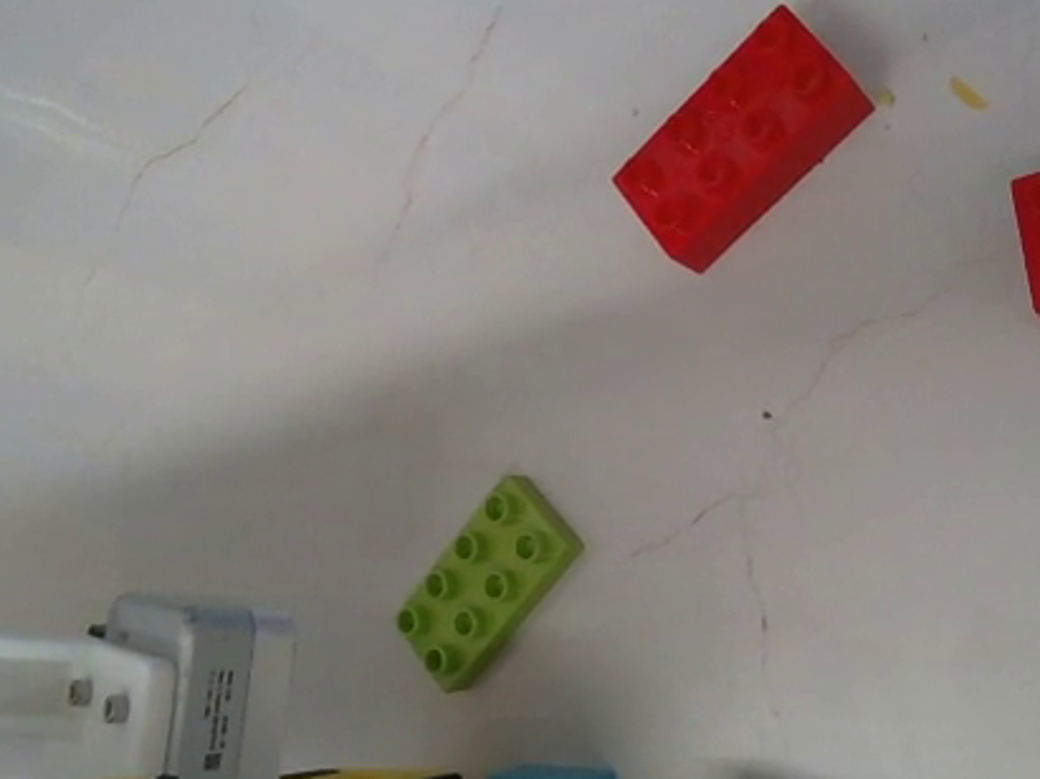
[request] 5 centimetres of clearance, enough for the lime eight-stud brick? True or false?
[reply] true
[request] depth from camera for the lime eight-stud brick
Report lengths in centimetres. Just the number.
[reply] 29.0
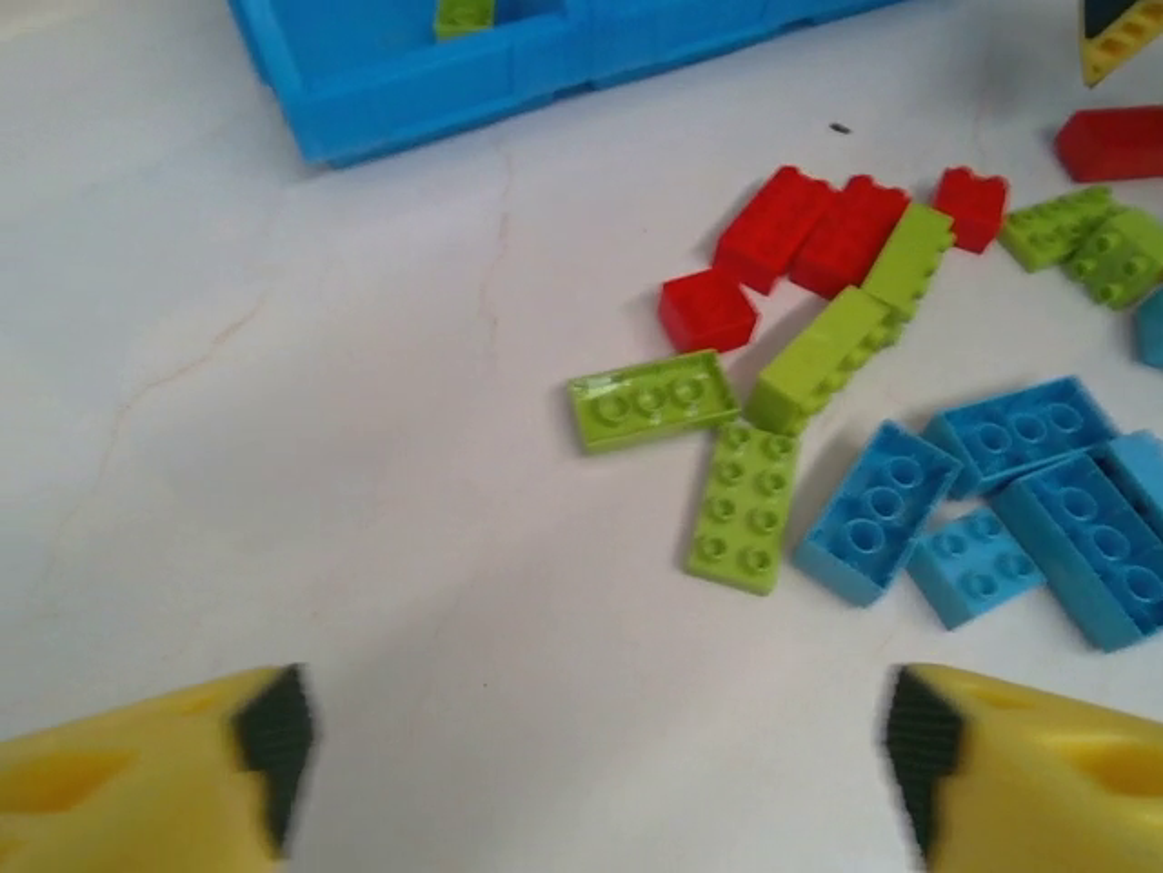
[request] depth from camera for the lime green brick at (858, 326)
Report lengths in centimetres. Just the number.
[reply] 28.1
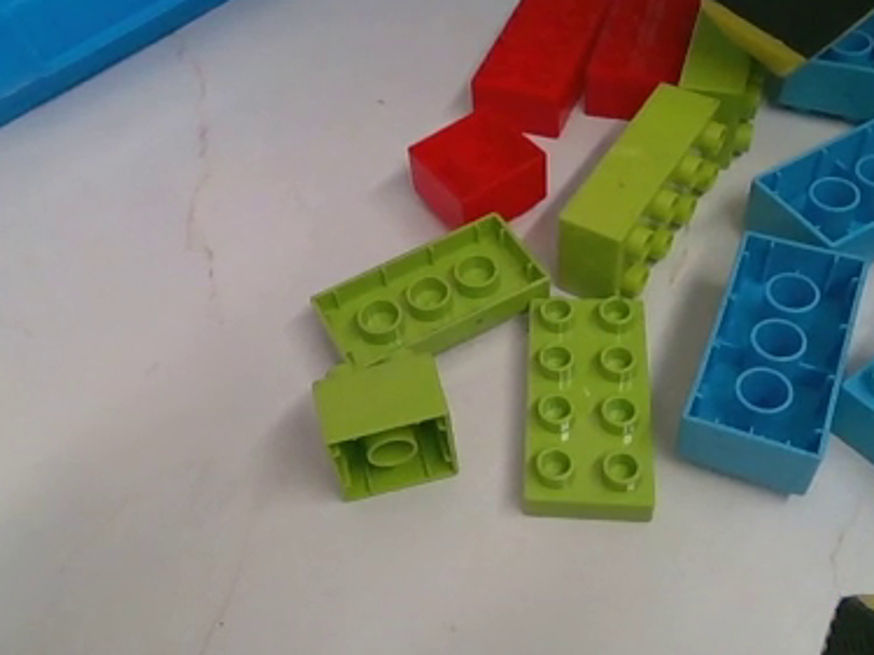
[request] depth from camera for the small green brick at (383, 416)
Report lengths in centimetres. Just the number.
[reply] 22.4
